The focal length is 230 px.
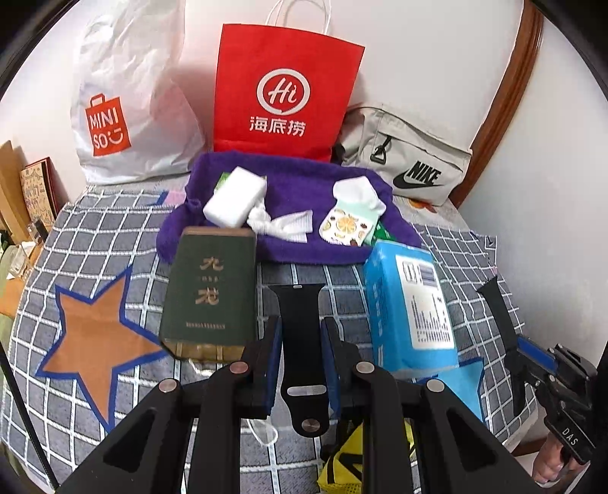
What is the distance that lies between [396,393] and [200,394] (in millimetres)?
69

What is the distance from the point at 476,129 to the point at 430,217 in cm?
39.6

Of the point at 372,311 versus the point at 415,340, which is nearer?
the point at 415,340

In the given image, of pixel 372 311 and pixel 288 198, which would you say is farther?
pixel 288 198

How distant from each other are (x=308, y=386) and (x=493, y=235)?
2.366 feet

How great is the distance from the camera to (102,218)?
10.16 inches

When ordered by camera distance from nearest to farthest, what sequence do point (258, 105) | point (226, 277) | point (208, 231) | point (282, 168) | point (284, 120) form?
point (226, 277) → point (208, 231) → point (258, 105) → point (284, 120) → point (282, 168)

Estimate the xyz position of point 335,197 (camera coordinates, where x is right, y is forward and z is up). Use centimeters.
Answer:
(5.5, 35.6, 10.7)

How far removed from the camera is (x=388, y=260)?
0.830 feet

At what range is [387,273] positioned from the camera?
0.24 metres

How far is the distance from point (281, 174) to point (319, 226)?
5.28 inches

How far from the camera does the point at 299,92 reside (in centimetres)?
30.4

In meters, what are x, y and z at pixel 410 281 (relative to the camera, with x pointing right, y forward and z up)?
(0.124, 0.241, -0.019)

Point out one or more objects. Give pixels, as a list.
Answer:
- bed (95,243)

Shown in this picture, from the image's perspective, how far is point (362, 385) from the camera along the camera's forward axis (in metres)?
0.07

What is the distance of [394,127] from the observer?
372mm

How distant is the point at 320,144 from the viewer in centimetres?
38.9

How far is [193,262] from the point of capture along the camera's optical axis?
19.1cm
